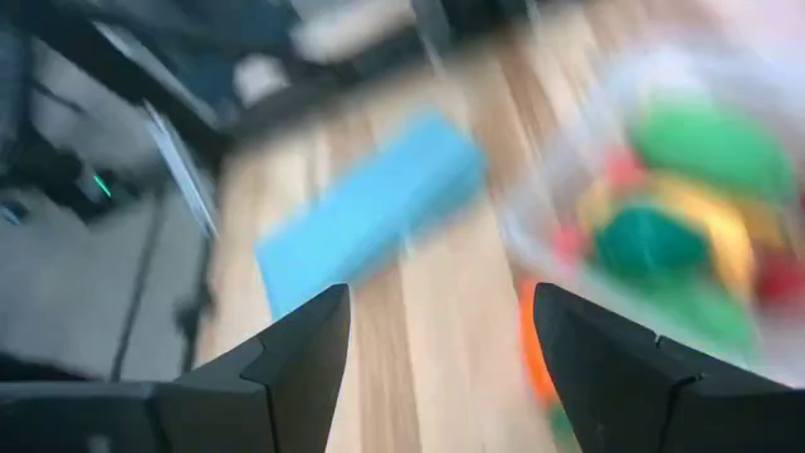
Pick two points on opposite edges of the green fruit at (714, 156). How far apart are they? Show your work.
True size ≈ 4.7 cm
Edges: (707, 182), (729, 109)
Size in the image = √((729 - 707)² + (182 - 109)²) = 76 px
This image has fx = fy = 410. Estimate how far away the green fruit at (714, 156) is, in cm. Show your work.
Distance from the camera = focal length × true size / size in the image = 410 × 4.7 / 76 = 25.4 cm
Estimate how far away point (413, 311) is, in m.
0.325
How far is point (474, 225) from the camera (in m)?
0.337
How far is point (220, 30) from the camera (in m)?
0.408
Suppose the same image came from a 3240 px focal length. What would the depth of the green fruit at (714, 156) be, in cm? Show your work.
Distance from the camera = focal length × true size / size in the image = 3240 × 4.7 / 76 = 200.4 cm
